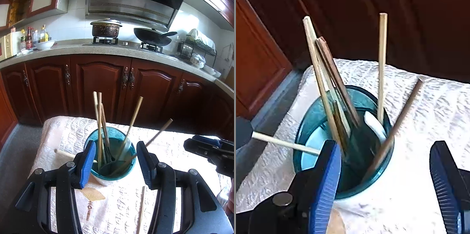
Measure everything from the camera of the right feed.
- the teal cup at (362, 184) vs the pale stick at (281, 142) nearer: The teal cup
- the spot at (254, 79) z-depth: 135.2cm
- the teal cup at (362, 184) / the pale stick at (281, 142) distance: 10.2cm
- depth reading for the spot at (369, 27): 94.5cm
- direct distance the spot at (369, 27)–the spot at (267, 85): 74.6cm
